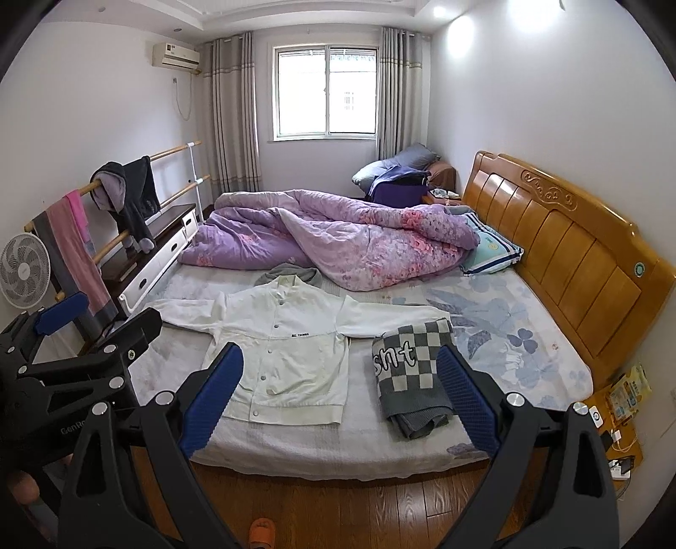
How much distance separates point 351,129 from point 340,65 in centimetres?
116.5

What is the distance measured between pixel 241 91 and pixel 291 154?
142.3cm

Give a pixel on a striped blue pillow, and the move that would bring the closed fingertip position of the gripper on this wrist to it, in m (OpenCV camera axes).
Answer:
(492, 249), offset (0.918, -0.217, 1.227)

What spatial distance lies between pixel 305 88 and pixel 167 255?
127.53 inches

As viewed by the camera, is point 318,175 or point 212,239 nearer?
point 212,239

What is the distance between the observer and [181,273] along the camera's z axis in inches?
53.42

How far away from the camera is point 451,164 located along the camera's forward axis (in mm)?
2796

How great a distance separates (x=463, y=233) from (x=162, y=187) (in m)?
3.481

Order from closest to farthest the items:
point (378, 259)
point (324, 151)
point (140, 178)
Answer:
point (378, 259)
point (140, 178)
point (324, 151)

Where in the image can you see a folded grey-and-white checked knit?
[412,363]

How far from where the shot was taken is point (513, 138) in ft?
4.955

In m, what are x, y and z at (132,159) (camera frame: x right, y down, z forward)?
(-2.430, -1.426, 2.125)

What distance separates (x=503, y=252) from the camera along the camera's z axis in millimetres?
1332

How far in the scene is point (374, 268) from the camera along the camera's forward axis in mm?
1237

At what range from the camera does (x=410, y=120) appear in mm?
3444

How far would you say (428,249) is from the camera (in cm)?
131.1

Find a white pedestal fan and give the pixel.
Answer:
(23, 270)

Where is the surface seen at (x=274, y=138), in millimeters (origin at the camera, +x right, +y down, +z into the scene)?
(-1020, -2287, 3712)

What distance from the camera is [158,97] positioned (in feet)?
7.367

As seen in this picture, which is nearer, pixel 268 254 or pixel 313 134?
pixel 268 254
